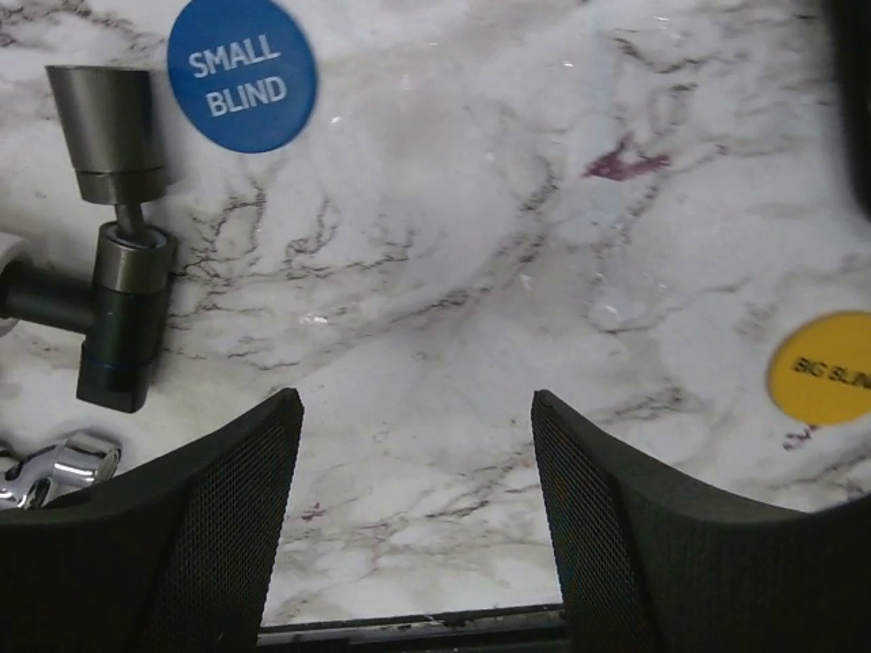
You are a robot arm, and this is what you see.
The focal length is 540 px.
[request] Looking at the image, how far left or right of the fingertips is the yellow disc seen at (821, 367) in centimetres? A rough figure will do.
[reply] right: 15 cm
[request] How far apart sideways are the gripper tips and the blue disc seen at (244, 74), and in what direction in centimetres? A rough figure will do.
[reply] left: 6 cm
[request] Determine if the end effector, advanced 20 cm along its pointing direction, would still be short of the blue disc seen at (244, 74). Yes or no?
[reply] no
[request] The yellow disc seen at (821, 367) — how far ahead of the fingertips along the approach axis in centimetres? A rough figure will do.
[reply] about 4 cm
